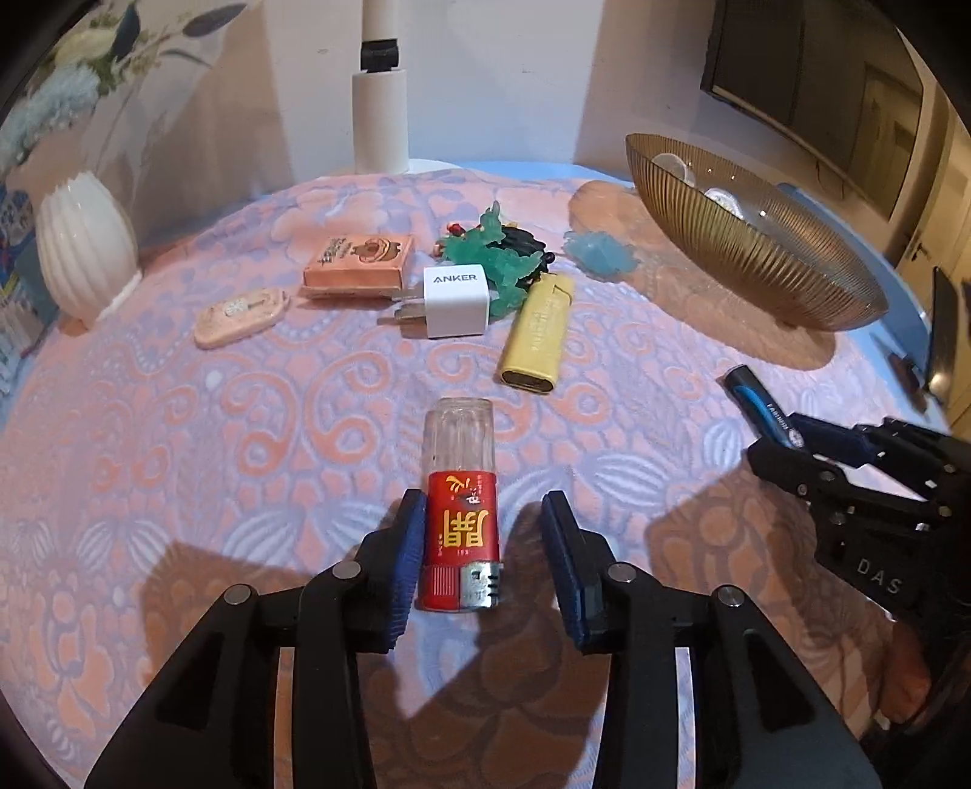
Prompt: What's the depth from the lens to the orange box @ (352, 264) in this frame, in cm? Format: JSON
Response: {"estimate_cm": 17.4}

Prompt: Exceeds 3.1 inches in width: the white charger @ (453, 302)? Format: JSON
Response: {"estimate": false}

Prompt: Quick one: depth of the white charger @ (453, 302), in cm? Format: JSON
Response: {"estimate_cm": 15.5}

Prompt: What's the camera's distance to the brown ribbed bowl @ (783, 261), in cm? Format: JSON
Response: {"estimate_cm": 14.1}

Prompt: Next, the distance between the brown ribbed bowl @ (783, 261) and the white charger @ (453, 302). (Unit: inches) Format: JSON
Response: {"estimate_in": 7.1}

